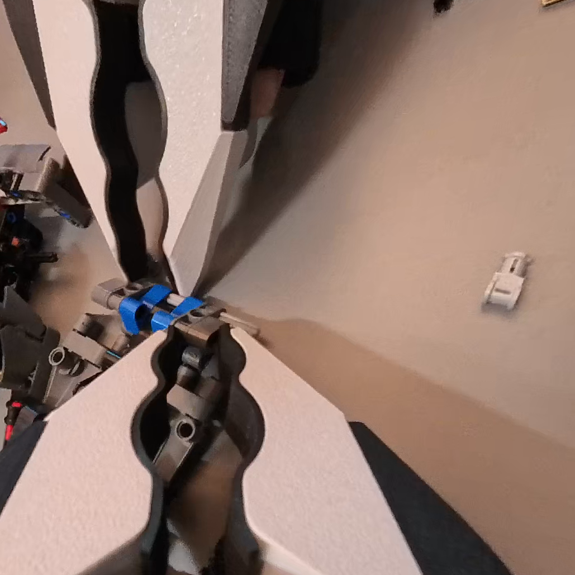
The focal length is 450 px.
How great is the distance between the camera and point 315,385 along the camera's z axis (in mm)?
151

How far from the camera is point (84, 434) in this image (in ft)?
0.262

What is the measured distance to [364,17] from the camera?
21.5 cm

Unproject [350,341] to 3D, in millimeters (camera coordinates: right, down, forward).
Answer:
(18, 21, 156)

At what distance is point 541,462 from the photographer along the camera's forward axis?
12.8cm

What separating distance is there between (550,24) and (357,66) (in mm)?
61

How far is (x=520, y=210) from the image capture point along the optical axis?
163mm

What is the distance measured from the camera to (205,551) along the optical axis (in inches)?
5.22

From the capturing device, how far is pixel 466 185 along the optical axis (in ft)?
0.562

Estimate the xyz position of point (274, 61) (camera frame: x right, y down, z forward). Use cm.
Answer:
(-0.8, -6.5, 15.6)

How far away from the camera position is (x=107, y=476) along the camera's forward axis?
71 mm

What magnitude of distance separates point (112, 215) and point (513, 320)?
13.3 centimetres

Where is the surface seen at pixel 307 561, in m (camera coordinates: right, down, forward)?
(0.003, 0.041, 0.061)

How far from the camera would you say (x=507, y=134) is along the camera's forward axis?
17.6 centimetres
